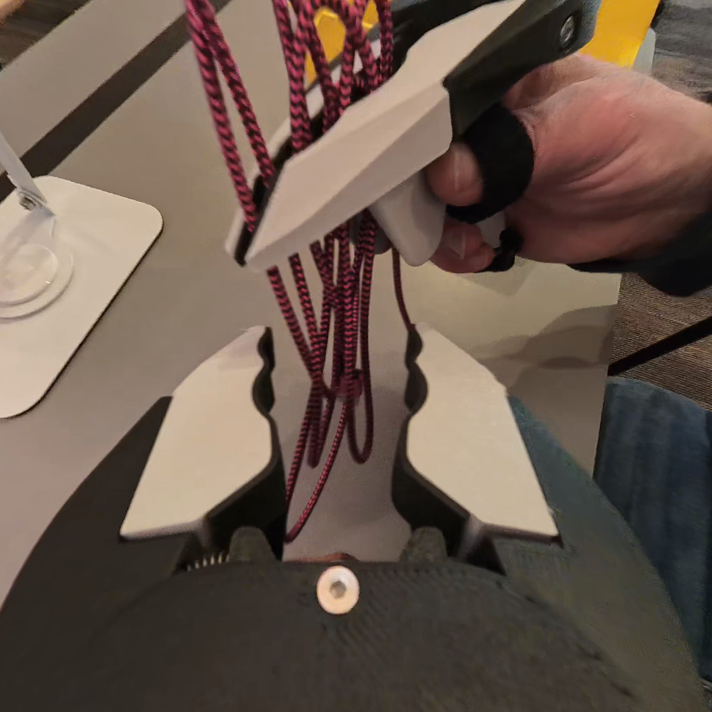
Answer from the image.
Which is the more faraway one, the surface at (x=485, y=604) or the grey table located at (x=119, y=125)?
The grey table located at (x=119, y=125) lies farther out.
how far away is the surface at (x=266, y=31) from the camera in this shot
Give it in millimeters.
450 mm.
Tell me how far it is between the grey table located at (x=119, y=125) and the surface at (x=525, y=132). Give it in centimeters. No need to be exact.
Straight line: 47 cm.
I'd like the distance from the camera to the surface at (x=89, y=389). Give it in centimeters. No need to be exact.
The depth is 26 cm.
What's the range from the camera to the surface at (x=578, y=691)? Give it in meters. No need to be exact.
Its depth is about 0.04 m.
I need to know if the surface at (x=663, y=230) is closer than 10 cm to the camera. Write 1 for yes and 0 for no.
0
